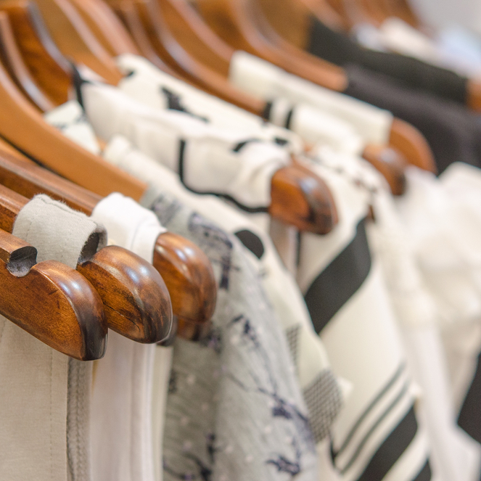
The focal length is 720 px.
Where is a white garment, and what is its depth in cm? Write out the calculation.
Location: (466, 258)
Opposite edges: (457, 162), (459, 408)
Apparent span = √((459 - 457)² + (408 - 162)²) = 246 px
Actual span ≈ 16.9 cm
Depth = focal length × actual span / apparent span = 720 × 16.9 / 246 = 49.5 cm
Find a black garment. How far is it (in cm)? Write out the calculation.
Location: (386, 63)
Opposite edges: (310, 37), (466, 92)
Apparent span = √((466 - 310)² + (92 - 37)²) = 165 px
Actual span ≈ 13.4 cm
Depth = focal length × actual span / apparent span = 720 × 13.4 / 165 = 58.5 cm
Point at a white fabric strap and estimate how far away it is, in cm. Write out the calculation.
Location: (307, 94)
Opposite edges: (231, 64), (389, 128)
Apparent span = √((389 - 231)² + (128 - 64)²) = 170 px
Actual span ≈ 12.0 cm
Depth = focal length × actual span / apparent span = 720 × 12.0 / 170 = 50.8 cm
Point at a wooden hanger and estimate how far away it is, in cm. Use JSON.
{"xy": [25, 171], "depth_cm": 29.2}
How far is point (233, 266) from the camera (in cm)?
31.2
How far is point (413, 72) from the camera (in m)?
0.577
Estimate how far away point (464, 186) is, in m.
0.514
